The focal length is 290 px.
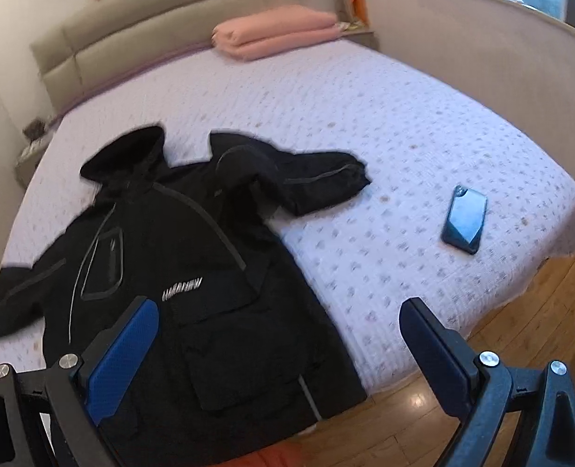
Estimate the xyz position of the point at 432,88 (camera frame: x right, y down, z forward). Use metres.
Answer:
(0.532, -0.521, 0.856)

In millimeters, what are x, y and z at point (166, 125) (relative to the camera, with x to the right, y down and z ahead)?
(-430, -381, 910)

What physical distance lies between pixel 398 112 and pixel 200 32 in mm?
1466

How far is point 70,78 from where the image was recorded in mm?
1294

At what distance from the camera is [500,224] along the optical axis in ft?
1.53

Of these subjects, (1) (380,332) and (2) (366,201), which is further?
(2) (366,201)

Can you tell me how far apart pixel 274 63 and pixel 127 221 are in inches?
39.43

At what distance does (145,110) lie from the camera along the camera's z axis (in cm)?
105.2

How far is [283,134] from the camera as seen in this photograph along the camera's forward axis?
747 millimetres

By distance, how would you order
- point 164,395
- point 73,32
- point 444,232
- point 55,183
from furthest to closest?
point 73,32
point 55,183
point 444,232
point 164,395

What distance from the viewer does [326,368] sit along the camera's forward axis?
0.36m

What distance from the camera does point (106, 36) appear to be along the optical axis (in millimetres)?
1253

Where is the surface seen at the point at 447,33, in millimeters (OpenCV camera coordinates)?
(990, -1195, 1235)

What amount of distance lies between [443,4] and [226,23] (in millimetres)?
1342

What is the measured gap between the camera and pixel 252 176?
48.9 centimetres

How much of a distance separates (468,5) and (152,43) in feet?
6.34

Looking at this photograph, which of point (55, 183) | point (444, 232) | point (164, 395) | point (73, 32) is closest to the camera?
point (164, 395)

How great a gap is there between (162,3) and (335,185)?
5.770ft

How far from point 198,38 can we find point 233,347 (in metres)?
1.85

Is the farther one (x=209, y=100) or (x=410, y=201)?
(x=209, y=100)

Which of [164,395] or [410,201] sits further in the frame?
[410,201]

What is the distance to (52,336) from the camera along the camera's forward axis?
41.8 centimetres

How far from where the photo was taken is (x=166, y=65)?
1496 millimetres
